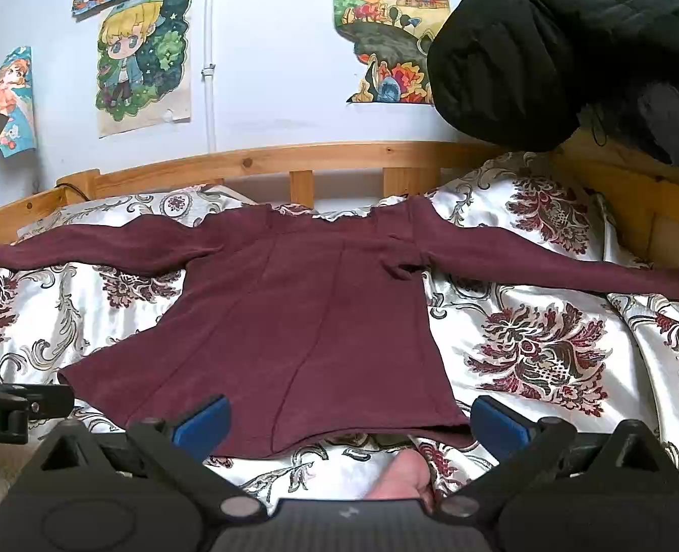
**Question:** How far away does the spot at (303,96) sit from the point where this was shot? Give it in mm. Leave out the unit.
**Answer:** 753

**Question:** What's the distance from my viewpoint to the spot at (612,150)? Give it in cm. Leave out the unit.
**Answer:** 49.5

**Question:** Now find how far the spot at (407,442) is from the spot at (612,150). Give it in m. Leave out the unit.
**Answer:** 0.595

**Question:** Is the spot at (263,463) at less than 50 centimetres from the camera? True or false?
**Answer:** True.

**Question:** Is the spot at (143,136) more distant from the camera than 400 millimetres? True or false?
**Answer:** True.

